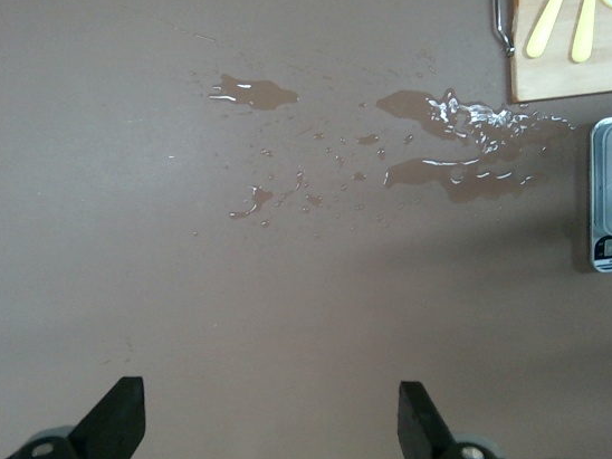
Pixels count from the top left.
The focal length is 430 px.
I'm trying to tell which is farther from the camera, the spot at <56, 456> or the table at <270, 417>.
The table at <270, 417>
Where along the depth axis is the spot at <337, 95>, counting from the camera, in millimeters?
About 566 millimeters
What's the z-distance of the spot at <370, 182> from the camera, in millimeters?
About 584 millimeters
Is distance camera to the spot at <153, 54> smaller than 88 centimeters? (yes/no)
Yes
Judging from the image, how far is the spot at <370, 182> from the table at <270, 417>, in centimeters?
About 37.1 centimeters
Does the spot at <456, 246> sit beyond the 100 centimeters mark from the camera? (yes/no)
No
